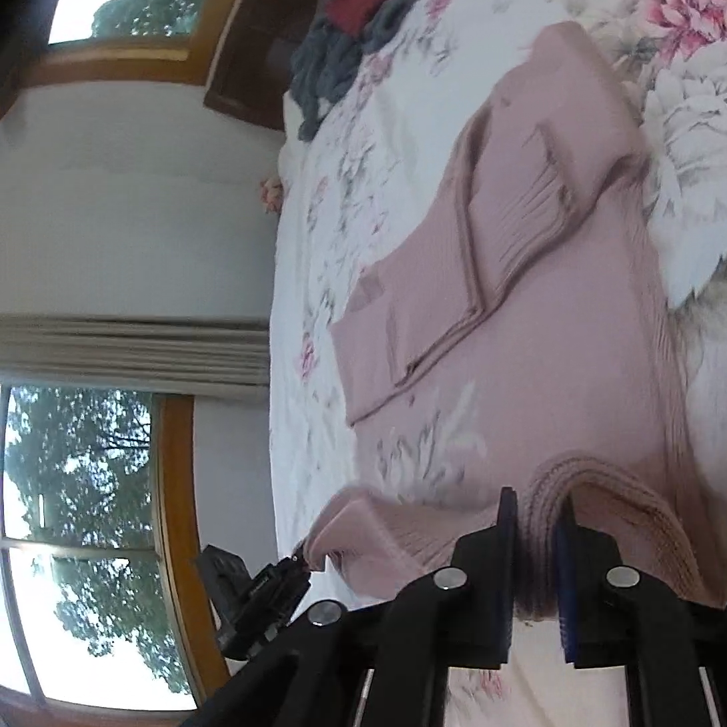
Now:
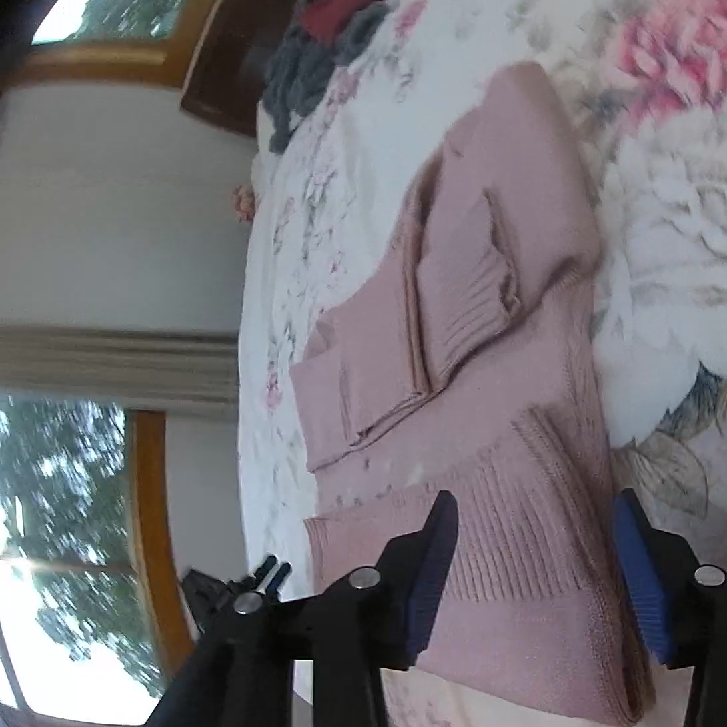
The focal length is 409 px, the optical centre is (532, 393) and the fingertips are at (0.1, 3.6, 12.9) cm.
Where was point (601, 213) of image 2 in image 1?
[645, 130]
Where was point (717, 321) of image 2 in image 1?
out of view
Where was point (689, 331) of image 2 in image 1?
out of view
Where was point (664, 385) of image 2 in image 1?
[715, 242]
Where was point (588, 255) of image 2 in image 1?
[638, 156]
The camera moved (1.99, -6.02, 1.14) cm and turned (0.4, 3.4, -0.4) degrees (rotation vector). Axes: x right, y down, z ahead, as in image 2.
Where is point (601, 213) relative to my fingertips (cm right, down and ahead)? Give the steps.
In image 1: (645, 130)
Lens distortion: too large to triangulate
Estimated depth ≈ 17.6 cm
Right of the camera ≈ 3.2 cm
Down from the camera ≈ -8.4 cm
Offset = (right, down, depth) - fingertips = (3.2, -8.4, 17.6) - (0.1, 3.6, 12.9) = (3.1, -12.0, 4.7) cm
Between the fingers? no
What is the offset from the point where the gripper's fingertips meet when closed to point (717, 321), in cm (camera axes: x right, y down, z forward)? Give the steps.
In image 1: out of view, so can't triangulate
Estimated depth ≈ 13.1 cm
Right of the camera ≈ 6.5 cm
Down from the camera ≈ -2.5 cm
Offset = (right, down, depth) - fingertips = (6.5, -2.5, 13.1) - (0.1, 3.6, 12.9) = (6.4, -6.1, 0.2) cm
Between the fingers? no
